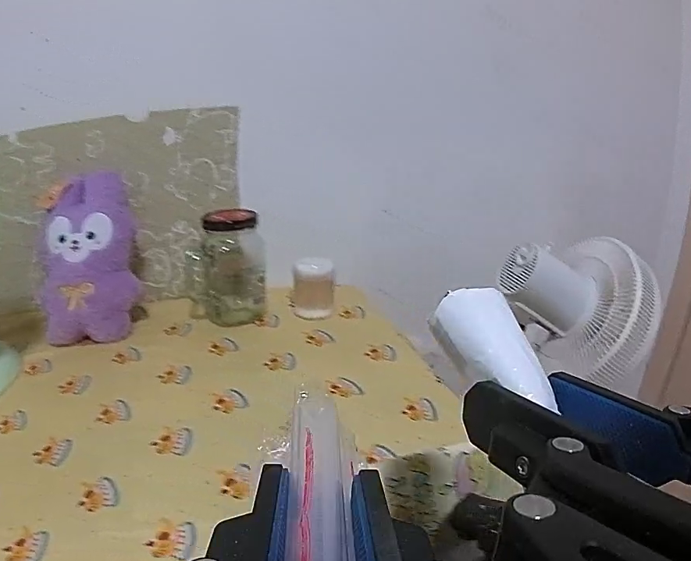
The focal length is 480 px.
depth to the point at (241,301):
61 centimeters.
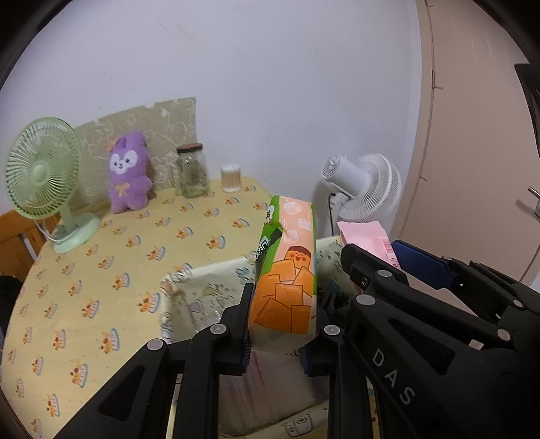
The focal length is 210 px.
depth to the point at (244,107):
55 centimeters.
